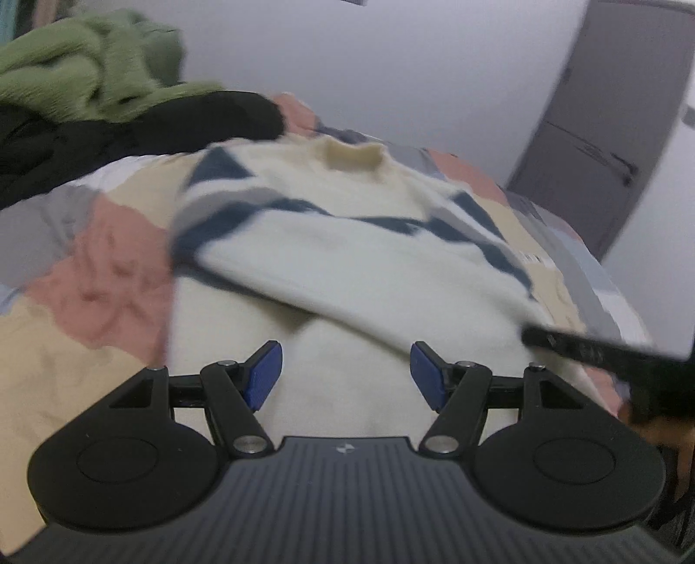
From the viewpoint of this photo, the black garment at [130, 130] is 40 cm away.
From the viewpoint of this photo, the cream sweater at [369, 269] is 28 cm away.
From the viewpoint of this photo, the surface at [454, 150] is 175 cm away.
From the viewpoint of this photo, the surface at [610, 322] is 49 cm away.
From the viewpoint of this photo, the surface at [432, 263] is 32 cm away.
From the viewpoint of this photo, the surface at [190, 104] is 48 cm away.
